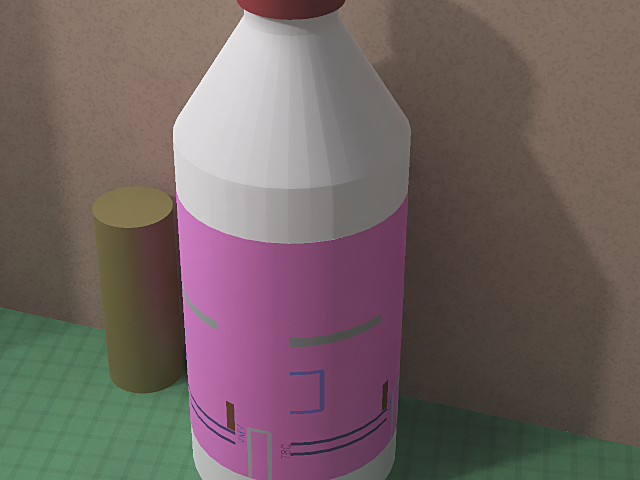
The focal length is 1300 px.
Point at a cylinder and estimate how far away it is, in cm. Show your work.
Pixel: (139, 287)
Edges: (130, 187), (149, 392)
Span in pixels = √((149 - 130)² + (392 - 187)²) = 206 px
True span ≈ 7.5 cm
Distance from the camera = focal length · true span / span in pixels = 1300 · 7.5 / 206 = 47.3 cm
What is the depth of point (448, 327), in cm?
44.5
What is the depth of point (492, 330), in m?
0.440
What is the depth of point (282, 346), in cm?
37.9
